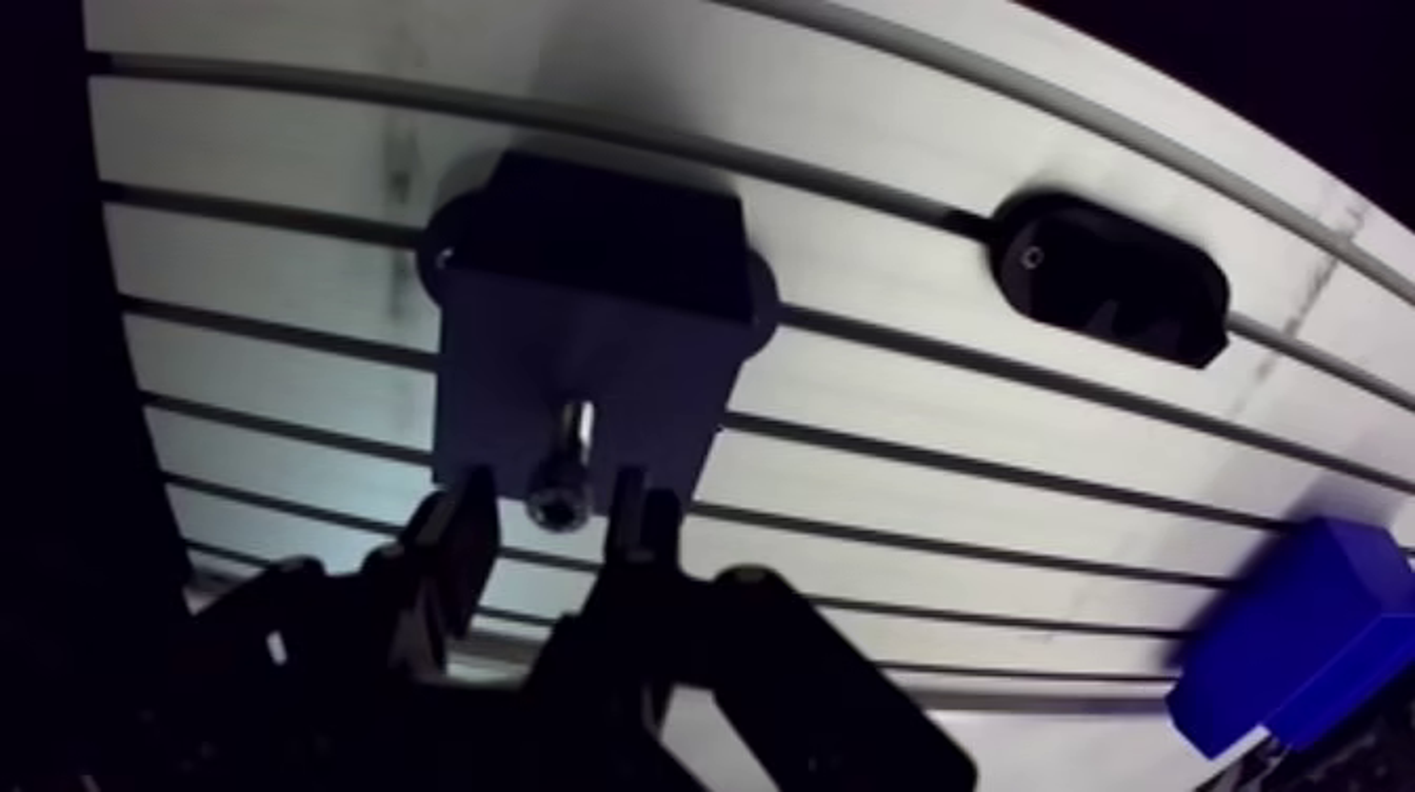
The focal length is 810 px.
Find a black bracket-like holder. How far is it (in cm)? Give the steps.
Location: (596, 279)
Opposite edges: (442, 322), (733, 382)
Size in pixels = √((733 - 442)² + (382 - 322)²) = 297 px
Actual size ≈ 7.3 cm
Depth = focal length · actual size / size in pixels = 810 · 7.3 / 297 = 19.9 cm
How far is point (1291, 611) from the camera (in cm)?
35.6
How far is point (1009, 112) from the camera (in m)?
0.22
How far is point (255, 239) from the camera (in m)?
0.24
